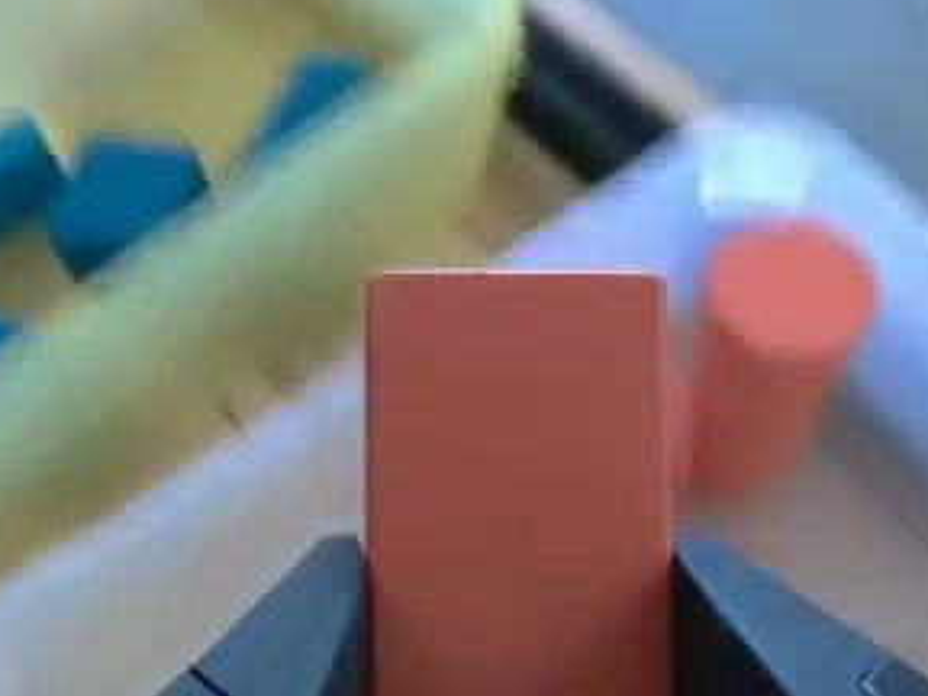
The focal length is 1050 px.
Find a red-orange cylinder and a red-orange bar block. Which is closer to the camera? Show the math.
Red-orange cylinder: pixel (781, 356), depth ≈ 17.9 cm
Red-orange bar block: pixel (517, 578), depth ≈ 9.4 cm
Comparison: 9.4 < 17.9
Closer to the camera: red-orange bar block
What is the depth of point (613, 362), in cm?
9.7
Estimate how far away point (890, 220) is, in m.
0.189
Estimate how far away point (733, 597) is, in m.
0.086
